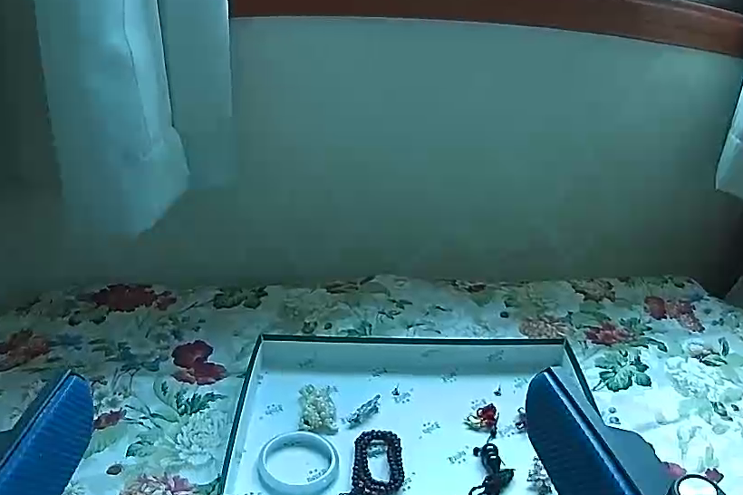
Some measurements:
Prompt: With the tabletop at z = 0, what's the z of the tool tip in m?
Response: 0.309 m

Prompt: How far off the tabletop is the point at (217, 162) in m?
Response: 0.176 m

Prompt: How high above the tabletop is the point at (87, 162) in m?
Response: 0.226 m

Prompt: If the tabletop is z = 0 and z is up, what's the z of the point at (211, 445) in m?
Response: 0.000 m

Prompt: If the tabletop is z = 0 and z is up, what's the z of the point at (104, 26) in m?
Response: 0.358 m

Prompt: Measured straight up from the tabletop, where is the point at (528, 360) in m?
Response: 0.017 m

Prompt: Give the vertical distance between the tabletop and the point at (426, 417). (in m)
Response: 0.000 m

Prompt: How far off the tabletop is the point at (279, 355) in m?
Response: 0.018 m

